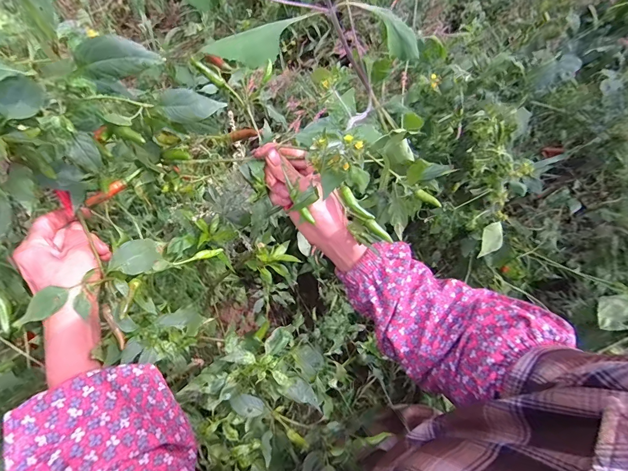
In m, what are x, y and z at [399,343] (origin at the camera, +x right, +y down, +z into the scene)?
(0.092, 0.116, 0.378)

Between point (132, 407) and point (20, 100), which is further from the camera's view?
point (132, 407)

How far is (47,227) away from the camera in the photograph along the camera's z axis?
334mm

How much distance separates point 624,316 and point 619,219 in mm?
269

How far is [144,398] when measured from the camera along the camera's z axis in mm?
283

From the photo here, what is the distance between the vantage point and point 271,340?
37.0 cm

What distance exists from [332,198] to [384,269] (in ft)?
0.303

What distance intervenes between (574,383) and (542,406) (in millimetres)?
26

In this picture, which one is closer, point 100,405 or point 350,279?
point 100,405

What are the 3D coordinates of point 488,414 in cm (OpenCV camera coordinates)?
(13.4, 13.8, 26.9)

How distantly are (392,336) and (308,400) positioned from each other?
110mm

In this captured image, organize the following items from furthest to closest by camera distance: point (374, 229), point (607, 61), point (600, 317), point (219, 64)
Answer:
point (607, 61) > point (600, 317) > point (219, 64) > point (374, 229)

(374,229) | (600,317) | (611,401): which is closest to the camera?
(611,401)

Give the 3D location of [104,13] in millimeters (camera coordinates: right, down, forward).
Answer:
(-478, -505, 798)

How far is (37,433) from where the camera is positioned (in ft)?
0.792

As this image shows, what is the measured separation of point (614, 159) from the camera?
0.740 meters

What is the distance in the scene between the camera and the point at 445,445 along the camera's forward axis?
27.8 centimetres

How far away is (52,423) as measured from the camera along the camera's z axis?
9.56 inches

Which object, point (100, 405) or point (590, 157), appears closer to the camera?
point (100, 405)

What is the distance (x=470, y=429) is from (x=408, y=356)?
0.329ft

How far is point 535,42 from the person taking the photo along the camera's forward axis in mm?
770

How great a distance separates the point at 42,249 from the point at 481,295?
448mm

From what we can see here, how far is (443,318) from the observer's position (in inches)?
14.67
